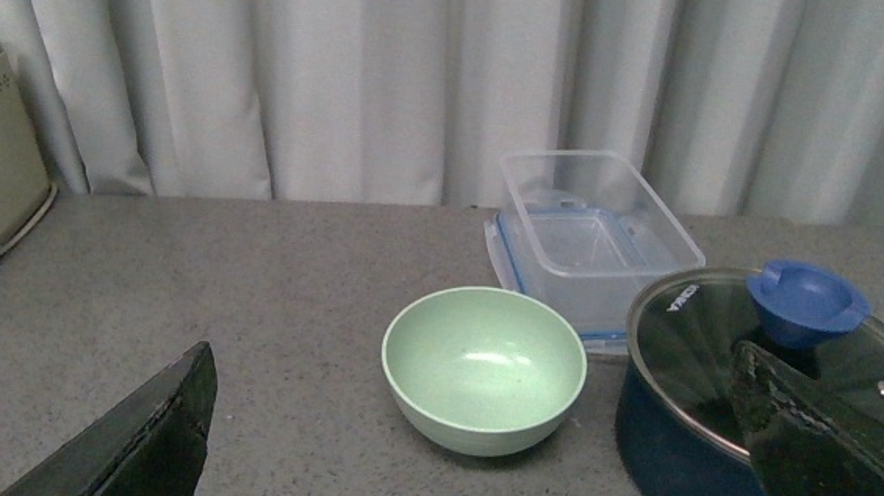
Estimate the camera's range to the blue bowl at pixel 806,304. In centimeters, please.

34.3 centimeters, roughly.

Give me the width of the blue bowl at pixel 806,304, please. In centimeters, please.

Looks like 5.3 centimeters.

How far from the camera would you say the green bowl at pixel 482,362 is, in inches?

I'd say 18.7 inches.

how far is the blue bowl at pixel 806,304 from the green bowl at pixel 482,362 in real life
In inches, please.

Estimated: 8.7 inches.

